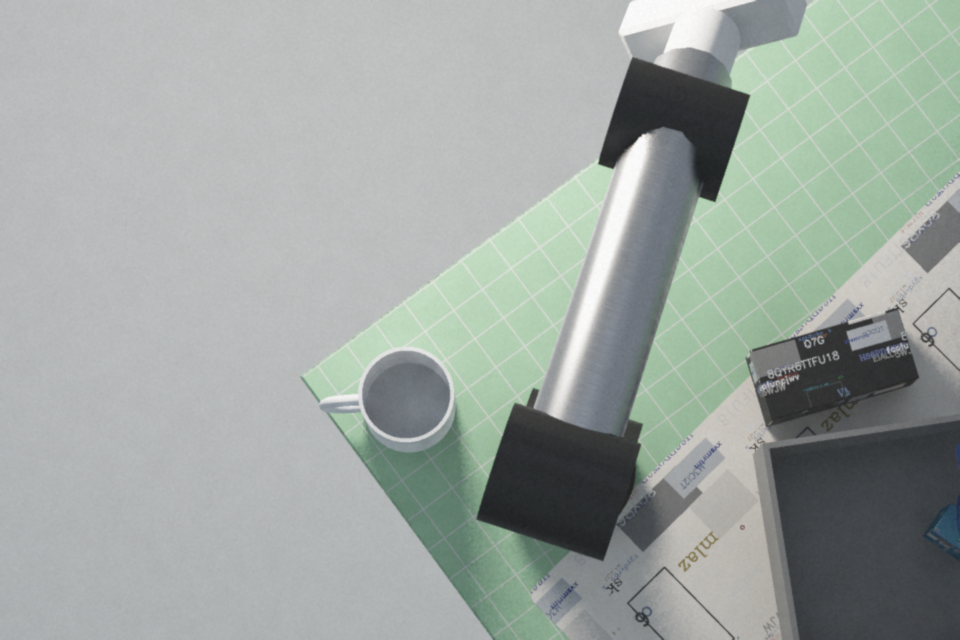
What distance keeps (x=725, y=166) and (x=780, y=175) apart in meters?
0.45

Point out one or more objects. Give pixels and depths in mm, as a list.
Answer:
- box [832, 367]: 3223 mm

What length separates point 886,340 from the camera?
322.5 cm

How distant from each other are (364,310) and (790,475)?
1061mm

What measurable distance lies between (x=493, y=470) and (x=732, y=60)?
1.656 feet

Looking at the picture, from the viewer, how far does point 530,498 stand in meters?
2.67

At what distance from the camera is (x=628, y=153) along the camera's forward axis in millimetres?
2874

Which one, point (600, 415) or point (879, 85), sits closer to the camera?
point (600, 415)

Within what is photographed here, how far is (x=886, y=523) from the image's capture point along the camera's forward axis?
3276 mm

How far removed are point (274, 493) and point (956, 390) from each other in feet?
3.78

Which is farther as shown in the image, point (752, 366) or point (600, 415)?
point (752, 366)

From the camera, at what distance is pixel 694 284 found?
330.7cm

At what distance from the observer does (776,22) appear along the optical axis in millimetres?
3015

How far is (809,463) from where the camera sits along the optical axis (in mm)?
3283

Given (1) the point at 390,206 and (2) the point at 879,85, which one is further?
(1) the point at 390,206

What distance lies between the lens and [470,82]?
427.9cm

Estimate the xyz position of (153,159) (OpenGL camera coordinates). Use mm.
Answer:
(-382, 188, -4270)

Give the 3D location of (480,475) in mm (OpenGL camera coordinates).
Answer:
(0, -140, -3287)
